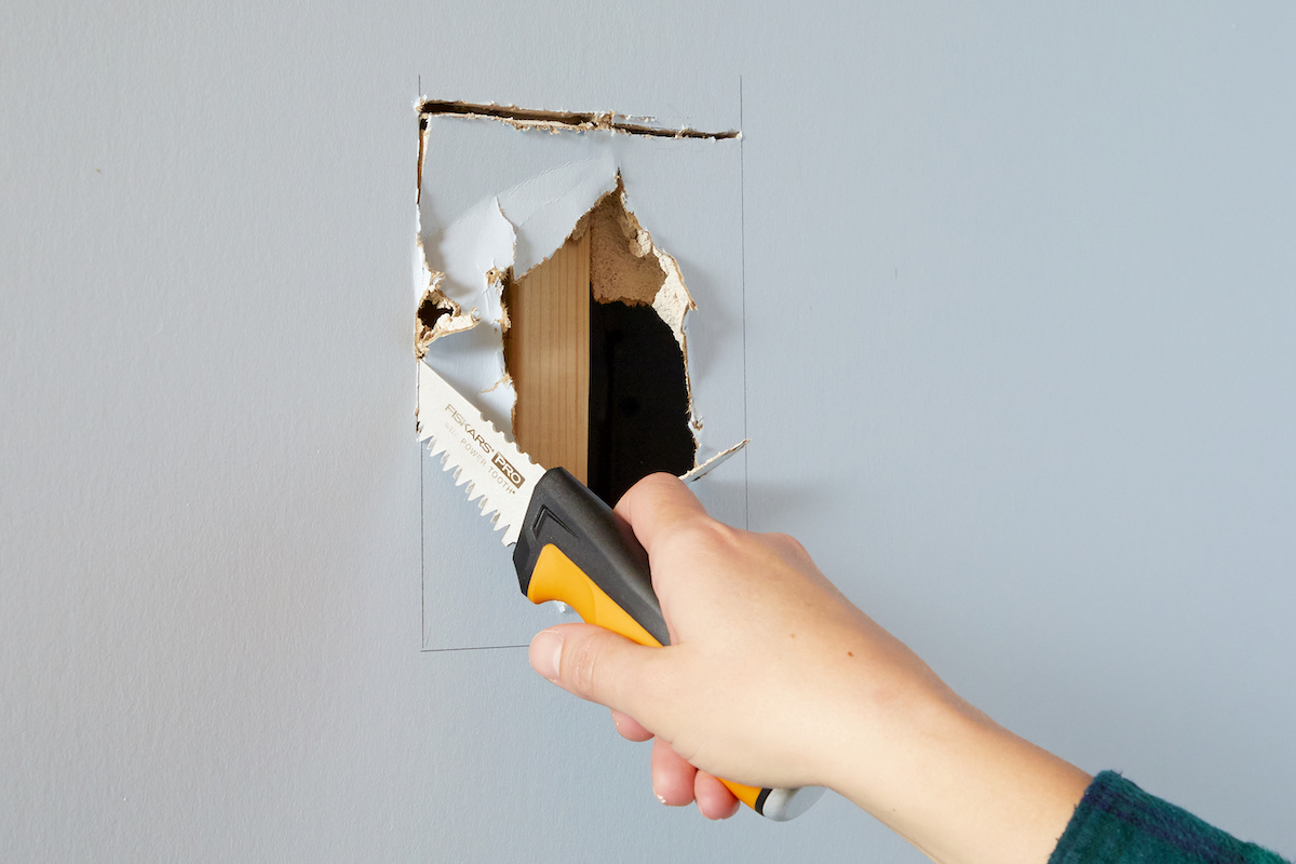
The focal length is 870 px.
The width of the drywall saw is 3.6 centimeters.
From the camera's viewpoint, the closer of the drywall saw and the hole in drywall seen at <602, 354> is the drywall saw.
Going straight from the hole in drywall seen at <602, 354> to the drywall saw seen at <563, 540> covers 8.7 centimeters.
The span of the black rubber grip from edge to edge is 3.8 centimeters.
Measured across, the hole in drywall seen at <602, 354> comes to 6.9 centimeters.
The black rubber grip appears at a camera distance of 27.2 centimeters.
